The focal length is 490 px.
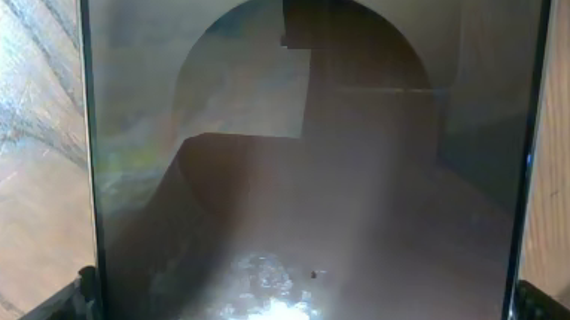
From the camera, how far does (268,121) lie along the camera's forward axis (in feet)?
0.27

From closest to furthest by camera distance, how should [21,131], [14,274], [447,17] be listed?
[447,17] < [21,131] < [14,274]

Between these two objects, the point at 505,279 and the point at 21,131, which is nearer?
the point at 505,279

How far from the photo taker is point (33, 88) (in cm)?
13.6

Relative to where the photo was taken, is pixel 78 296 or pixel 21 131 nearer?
pixel 78 296

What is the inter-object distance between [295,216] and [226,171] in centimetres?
1.4

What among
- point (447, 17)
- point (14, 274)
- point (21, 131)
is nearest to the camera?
point (447, 17)

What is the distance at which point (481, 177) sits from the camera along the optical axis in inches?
3.19

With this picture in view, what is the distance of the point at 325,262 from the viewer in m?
0.09

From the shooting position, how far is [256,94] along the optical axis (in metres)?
0.08

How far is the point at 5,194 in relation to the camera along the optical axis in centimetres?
15.5

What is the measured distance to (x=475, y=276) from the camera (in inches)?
3.36

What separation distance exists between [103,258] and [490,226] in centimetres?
7.0

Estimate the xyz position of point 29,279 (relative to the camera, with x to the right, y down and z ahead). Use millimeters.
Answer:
(-92, 43, 181)

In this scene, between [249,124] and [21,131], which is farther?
[21,131]

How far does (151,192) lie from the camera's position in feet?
0.28

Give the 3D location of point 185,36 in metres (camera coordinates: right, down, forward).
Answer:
(-0.016, -0.020, 0.080)

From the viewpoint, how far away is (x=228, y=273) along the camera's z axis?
89mm

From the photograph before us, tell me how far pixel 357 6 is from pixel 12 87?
0.10m

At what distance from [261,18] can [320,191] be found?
31mm

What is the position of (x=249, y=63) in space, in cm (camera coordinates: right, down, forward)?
(-0.6, -1.6, 8.0)

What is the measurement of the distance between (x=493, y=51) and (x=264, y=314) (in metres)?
0.06
